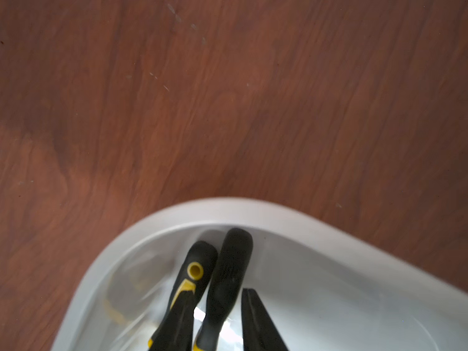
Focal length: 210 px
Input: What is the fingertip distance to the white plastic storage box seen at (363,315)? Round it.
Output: The gap is 0.07 m.
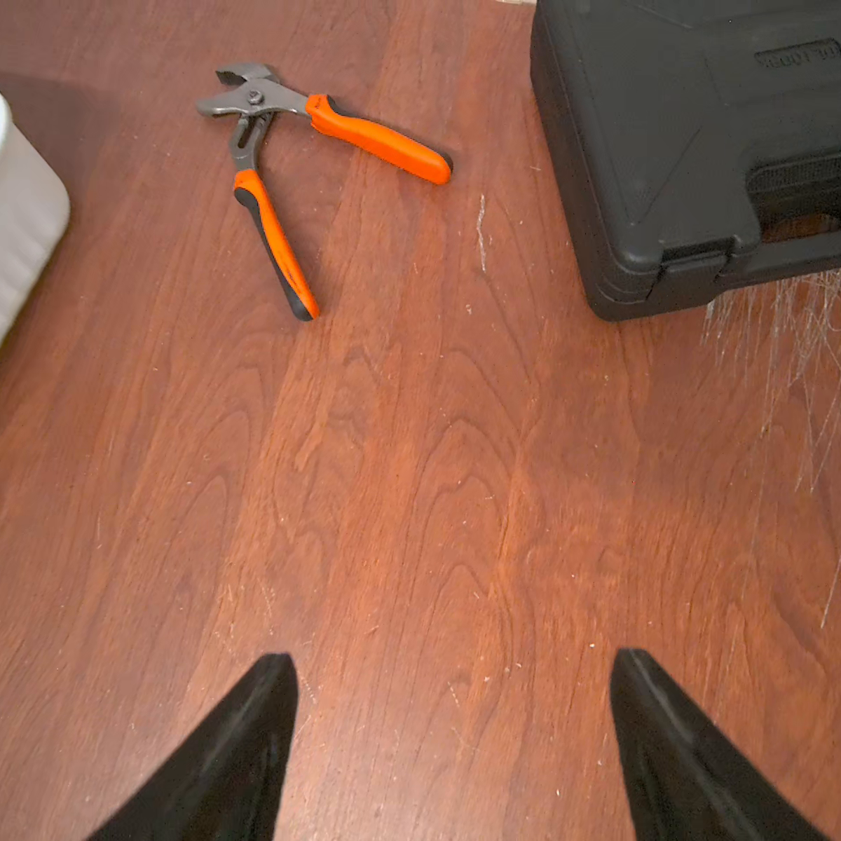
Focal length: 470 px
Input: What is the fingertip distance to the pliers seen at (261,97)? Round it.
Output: The gap is 0.37 m.
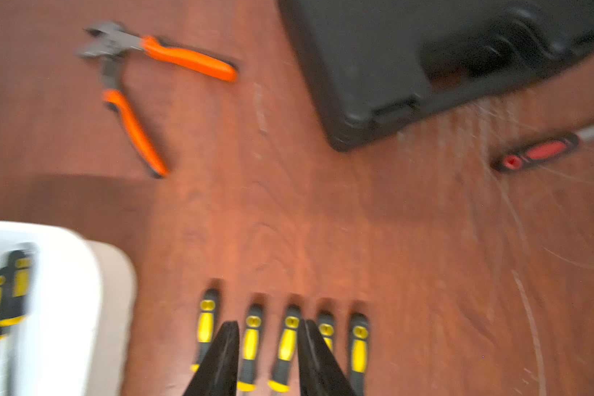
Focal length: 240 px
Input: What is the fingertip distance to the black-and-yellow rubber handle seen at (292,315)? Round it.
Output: The gap is 0.12 m.
